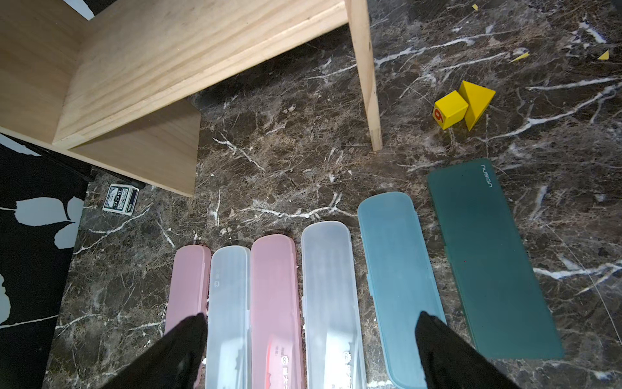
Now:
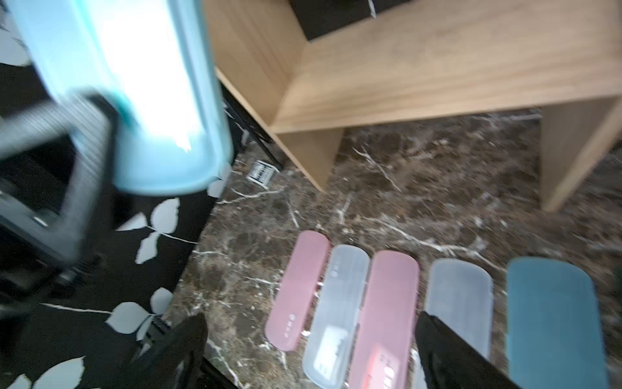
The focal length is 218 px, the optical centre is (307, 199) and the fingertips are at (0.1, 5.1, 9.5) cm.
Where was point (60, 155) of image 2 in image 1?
out of view
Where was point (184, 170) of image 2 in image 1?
out of view
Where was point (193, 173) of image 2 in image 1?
out of view
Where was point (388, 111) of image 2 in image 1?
[166, 88]
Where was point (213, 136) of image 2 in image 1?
out of view
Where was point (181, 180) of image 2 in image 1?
out of view
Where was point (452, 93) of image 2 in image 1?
[219, 52]
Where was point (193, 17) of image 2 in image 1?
out of view
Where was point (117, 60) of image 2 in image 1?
out of view
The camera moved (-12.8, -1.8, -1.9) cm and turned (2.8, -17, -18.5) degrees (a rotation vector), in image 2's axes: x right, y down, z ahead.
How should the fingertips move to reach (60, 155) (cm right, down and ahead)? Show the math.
In image 1: out of view, so can't triangulate
Depth by eye ~ 10.2 cm
Right of the camera ~ -11.6 cm
Down from the camera ~ -1.9 cm
Offset = (right, down, depth) - fingertips = (-11.6, -1.9, 10.2) - (0.1, 5.1, 9.5) = (-11.7, -7.0, 0.7) cm
Would the fingertips close on that exact spot? no
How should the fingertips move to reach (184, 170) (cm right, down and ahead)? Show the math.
In image 1: out of view, so can't triangulate
Depth by eye ~ 11.3 cm
Right of the camera = (x - centre x) * depth / focal length = (184 - 307) * 11.3 / 218 = -6.4 cm
Down from the camera = (y - centre y) * depth / focal length = (170 - 199) * 11.3 / 218 = -1.5 cm
Offset = (right, down, depth) - fingertips = (-6.4, -1.5, 11.3) - (0.1, 5.1, 9.5) = (-6.5, -6.6, 1.8) cm
Would the fingertips close on that exact spot? no
